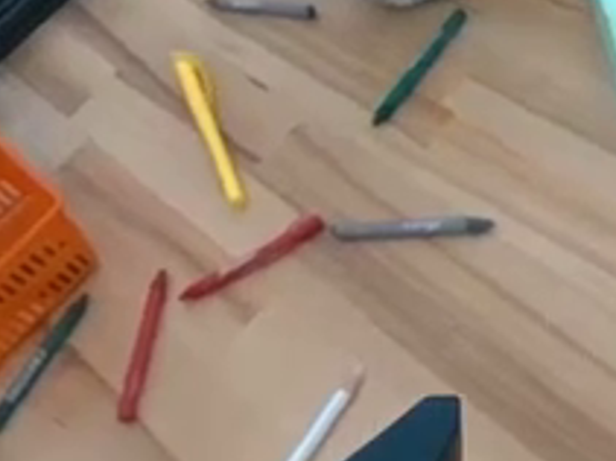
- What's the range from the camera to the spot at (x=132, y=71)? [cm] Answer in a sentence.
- The spot at (x=132, y=71) appears at a camera distance of 67 cm.
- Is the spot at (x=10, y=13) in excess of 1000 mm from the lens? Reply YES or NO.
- NO
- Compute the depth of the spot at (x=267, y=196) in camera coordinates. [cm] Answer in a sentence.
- The range from the camera to the spot at (x=267, y=196) is 55 cm.
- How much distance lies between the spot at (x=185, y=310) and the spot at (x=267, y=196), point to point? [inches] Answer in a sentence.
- The spot at (x=267, y=196) lies at a distance from the spot at (x=185, y=310) of about 3 in.
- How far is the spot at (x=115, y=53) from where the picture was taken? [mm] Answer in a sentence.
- The depth of the spot at (x=115, y=53) is 684 mm.
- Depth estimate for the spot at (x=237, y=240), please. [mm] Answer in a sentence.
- The spot at (x=237, y=240) appears at a camera distance of 543 mm.
